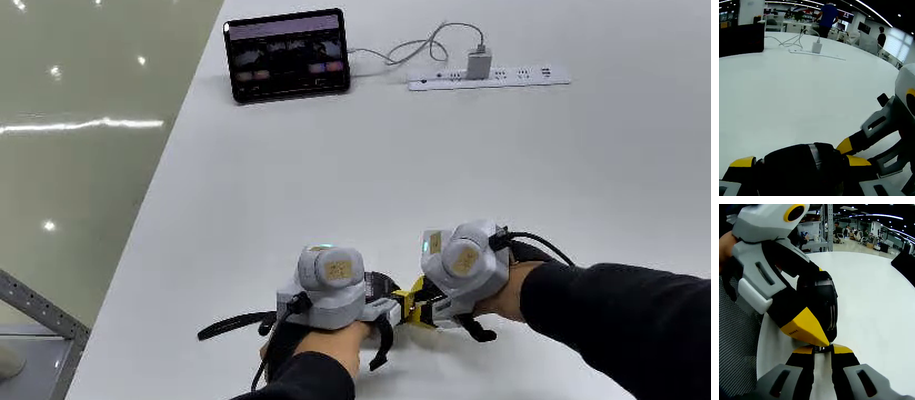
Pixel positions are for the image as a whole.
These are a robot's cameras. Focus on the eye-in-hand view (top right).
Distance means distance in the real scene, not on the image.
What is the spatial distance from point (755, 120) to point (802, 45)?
52.6 cm

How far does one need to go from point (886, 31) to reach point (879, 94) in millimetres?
5832

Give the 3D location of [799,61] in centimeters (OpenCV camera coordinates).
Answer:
(-6.2, -13.5, 38.7)

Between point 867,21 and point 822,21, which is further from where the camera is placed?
point 867,21

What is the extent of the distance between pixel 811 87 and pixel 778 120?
129mm

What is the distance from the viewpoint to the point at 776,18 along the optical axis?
210.6 cm

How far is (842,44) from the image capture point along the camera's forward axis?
0.977m

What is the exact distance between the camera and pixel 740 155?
0.114 meters

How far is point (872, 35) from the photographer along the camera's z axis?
4.383m

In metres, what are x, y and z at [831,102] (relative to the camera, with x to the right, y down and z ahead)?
(0.035, 0.010, 0.260)

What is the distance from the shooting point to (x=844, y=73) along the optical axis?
411 millimetres

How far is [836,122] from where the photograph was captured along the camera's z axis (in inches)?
8.57

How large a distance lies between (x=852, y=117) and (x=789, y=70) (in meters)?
0.220

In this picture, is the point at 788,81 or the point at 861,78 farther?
the point at 861,78

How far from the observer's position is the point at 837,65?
45.7 cm

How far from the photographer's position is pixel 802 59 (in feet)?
1.329

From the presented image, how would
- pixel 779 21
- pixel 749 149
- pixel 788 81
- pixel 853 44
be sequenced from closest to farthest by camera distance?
pixel 749 149
pixel 788 81
pixel 853 44
pixel 779 21

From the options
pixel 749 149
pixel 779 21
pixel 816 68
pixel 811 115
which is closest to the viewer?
pixel 749 149

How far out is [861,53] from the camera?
2.977 feet

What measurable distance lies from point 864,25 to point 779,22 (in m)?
2.474

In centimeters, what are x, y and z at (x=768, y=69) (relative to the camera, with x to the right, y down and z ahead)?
(-14.0, -8.7, 29.7)

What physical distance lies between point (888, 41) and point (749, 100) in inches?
233.60

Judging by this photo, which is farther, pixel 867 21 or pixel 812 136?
pixel 867 21
